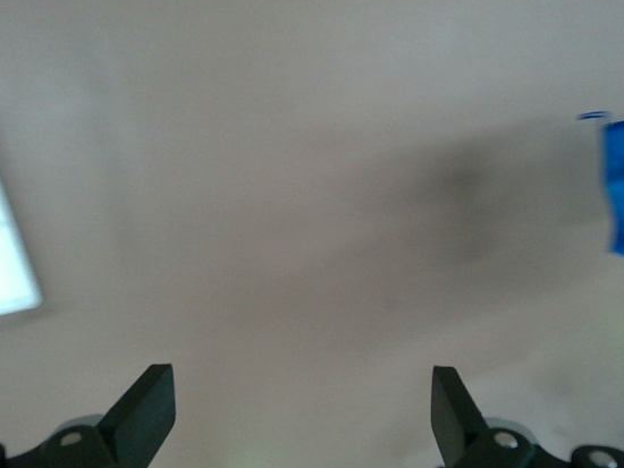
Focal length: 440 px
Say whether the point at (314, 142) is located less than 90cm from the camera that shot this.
Yes.
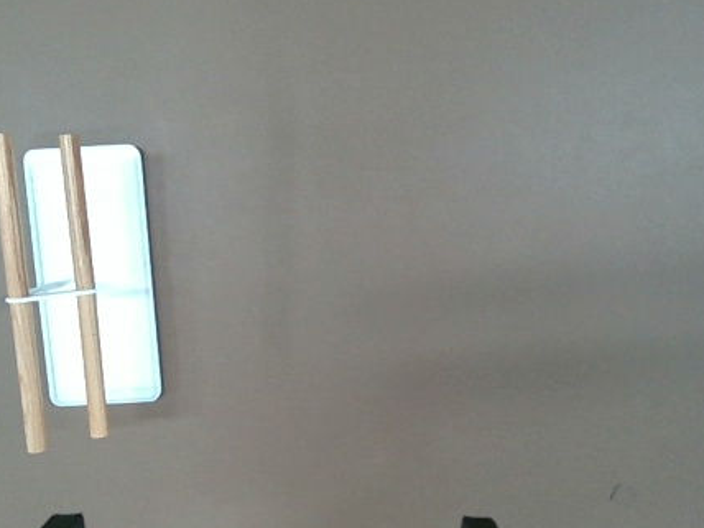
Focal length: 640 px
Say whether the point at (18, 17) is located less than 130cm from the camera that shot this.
Yes.
